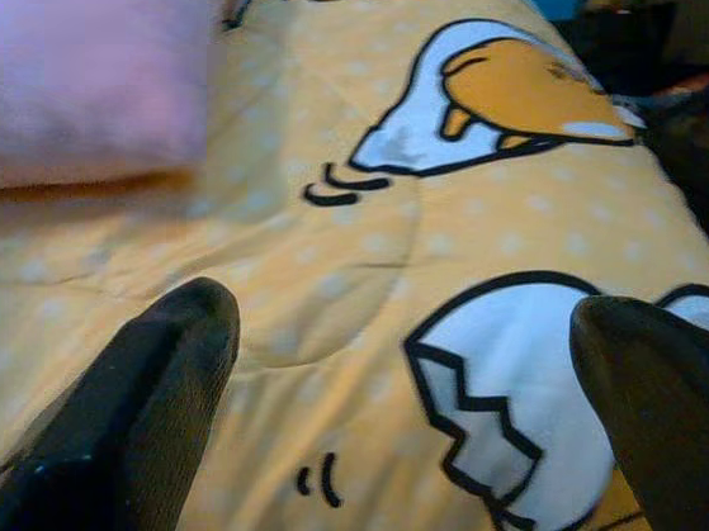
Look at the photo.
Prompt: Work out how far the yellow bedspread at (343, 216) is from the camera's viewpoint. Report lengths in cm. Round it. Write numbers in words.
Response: twenty-four centimetres

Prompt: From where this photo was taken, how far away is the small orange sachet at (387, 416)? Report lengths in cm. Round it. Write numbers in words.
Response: small orange sachet not visible

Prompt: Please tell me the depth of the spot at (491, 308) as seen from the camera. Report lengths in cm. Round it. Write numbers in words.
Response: twenty-one centimetres

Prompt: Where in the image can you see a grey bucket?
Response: not in view

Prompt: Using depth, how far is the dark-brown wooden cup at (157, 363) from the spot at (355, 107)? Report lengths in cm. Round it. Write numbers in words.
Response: not visible

